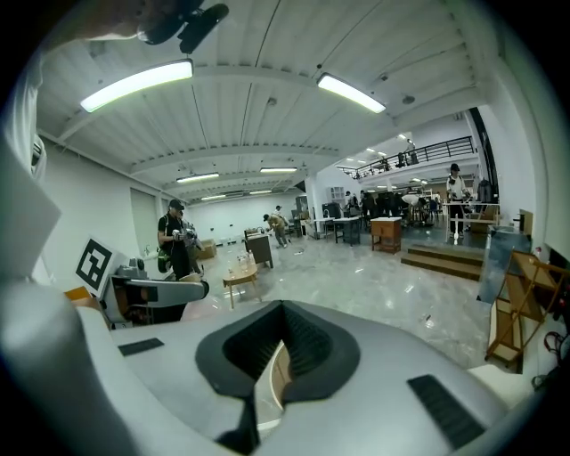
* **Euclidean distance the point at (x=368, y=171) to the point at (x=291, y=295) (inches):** 208.6
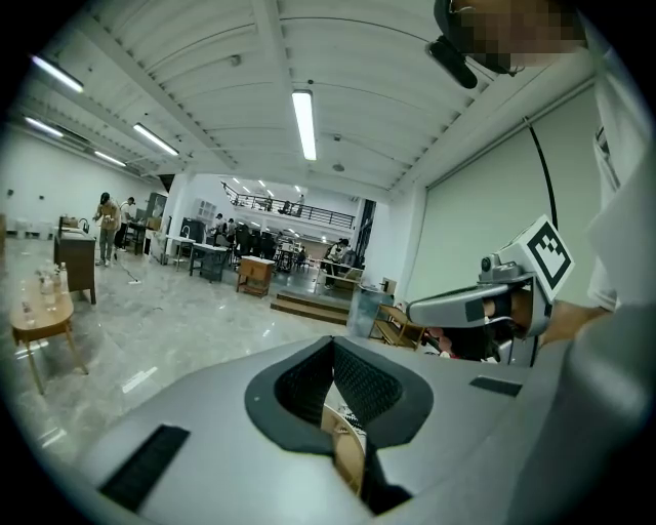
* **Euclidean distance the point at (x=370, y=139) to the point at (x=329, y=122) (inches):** 24.0
